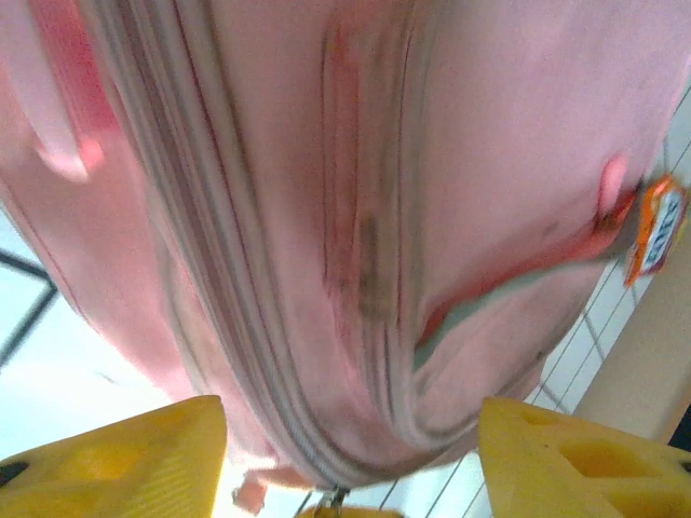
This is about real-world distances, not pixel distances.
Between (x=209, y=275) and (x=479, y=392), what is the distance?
14.3 cm

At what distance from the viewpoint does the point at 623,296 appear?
23.24 inches

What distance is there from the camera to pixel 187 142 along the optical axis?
78 millimetres

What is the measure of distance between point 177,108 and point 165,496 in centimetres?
6.4

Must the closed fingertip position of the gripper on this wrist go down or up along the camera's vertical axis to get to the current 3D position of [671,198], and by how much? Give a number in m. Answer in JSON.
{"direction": "up", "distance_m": 0.105}

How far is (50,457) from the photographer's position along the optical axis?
65 mm

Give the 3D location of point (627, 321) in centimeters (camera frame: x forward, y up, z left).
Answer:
(69.3, -9.8, -46.6)

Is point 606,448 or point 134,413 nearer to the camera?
point 606,448

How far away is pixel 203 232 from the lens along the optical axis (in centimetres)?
8.6

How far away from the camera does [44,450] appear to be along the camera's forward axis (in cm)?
6.7

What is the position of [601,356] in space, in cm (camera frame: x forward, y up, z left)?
(63.1, -14.2, -38.5)

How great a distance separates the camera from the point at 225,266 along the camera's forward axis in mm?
90

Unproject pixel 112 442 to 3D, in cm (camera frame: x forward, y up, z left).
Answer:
(7.1, -3.1, 3.9)

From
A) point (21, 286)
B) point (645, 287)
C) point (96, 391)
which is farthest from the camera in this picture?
point (645, 287)

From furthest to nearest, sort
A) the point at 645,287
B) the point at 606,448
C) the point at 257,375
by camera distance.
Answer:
1. the point at 645,287
2. the point at 257,375
3. the point at 606,448

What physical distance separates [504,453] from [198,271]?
7.0 cm

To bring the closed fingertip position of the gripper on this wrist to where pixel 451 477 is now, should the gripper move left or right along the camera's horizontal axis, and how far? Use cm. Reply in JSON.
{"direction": "right", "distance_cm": 10.7}

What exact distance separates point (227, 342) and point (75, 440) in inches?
1.38

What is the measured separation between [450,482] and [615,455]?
1.347 ft

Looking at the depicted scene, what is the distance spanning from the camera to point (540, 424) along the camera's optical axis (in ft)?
0.25

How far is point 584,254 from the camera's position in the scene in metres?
0.20

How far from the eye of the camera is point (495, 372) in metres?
0.20

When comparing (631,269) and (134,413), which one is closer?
(134,413)

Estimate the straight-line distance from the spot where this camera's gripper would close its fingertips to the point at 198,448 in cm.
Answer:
3.2

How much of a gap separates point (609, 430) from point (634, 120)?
0.561 ft

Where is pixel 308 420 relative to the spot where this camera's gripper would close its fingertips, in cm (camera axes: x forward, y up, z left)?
(2.5, -1.0, 1.1)

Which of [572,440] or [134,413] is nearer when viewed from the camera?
[572,440]
